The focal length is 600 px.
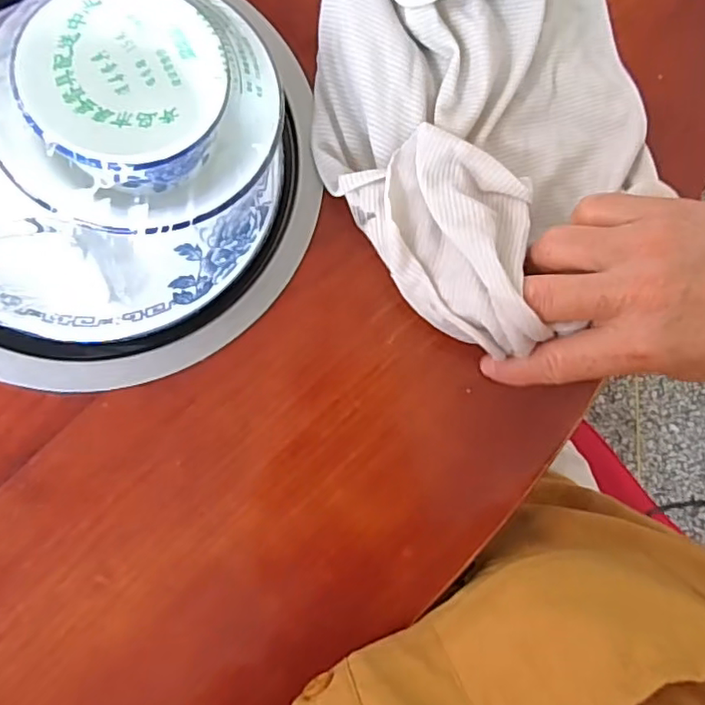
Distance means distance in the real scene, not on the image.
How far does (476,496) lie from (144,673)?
0.168 meters

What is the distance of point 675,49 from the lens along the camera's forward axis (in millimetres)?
312

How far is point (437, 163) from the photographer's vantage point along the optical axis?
26.7cm

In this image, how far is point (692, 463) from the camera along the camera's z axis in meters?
1.098

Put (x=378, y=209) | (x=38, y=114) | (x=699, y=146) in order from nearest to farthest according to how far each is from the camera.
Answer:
(x=38, y=114), (x=378, y=209), (x=699, y=146)

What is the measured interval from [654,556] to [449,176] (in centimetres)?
19.5

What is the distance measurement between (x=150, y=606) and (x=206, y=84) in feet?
0.740

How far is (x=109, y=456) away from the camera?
288 mm

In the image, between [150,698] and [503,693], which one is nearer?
[503,693]

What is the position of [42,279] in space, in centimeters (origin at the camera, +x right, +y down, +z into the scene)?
(-13.4, -3.3, 26.9)

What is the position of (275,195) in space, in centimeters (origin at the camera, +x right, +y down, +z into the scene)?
(-3.5, -7.4, 27.7)

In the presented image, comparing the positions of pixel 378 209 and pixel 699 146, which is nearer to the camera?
pixel 378 209

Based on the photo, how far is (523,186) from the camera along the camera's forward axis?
269 mm

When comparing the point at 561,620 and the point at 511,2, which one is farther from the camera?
the point at 511,2

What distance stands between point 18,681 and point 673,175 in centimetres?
39.6

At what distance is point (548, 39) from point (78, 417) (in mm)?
298

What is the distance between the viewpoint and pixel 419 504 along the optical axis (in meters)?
0.296

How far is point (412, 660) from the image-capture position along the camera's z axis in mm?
254

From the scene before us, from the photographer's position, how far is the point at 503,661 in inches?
9.18

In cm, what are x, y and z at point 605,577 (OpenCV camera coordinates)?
(10.1, 8.8, 24.2)

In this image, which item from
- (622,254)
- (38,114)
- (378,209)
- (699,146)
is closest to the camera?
(38,114)

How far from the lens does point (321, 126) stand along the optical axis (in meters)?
0.293

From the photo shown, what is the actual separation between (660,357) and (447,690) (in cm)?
15.1
